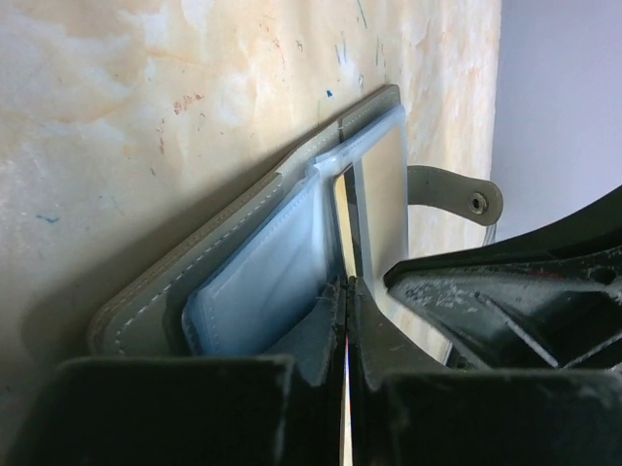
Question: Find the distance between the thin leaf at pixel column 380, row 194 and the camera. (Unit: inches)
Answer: 6.4 in.

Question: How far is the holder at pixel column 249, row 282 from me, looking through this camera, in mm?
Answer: 98 mm.

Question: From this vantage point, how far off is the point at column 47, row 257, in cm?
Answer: 6.9 cm.

